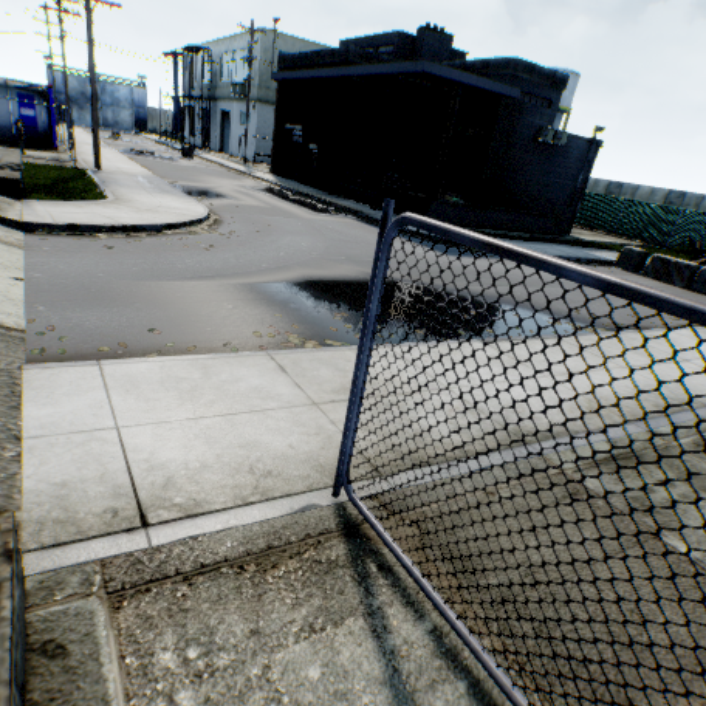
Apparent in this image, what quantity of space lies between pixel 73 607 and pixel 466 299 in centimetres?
1032

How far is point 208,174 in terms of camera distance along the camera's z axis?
103ft

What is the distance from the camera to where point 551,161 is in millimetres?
27055

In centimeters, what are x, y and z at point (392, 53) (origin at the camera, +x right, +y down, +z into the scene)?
(220, -1678, 2993)

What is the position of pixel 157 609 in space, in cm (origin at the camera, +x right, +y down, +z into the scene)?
(-110, 145, 264)

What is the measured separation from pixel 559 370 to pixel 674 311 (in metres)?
6.16

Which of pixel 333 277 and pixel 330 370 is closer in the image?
pixel 330 370

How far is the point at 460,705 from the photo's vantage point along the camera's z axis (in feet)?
7.90

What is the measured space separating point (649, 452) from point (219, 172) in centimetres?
3318

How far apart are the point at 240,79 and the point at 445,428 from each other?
51.1 meters

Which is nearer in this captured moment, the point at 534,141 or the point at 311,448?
the point at 311,448

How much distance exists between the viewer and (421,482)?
4207 mm

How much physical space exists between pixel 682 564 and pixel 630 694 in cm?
153

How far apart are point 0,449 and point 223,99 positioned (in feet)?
183

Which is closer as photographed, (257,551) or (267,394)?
(257,551)

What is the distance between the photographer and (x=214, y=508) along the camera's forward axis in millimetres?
3478

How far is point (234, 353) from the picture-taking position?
6124 millimetres

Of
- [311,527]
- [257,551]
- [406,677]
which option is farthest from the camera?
[311,527]

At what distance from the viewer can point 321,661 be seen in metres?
2.50

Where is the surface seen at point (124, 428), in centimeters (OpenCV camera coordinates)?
(-200, 67, 425)

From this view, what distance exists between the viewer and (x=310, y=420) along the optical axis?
4894mm

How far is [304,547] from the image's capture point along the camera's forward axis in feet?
10.7

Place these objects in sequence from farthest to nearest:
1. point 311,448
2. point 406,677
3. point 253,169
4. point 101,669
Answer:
point 253,169 > point 311,448 > point 406,677 > point 101,669
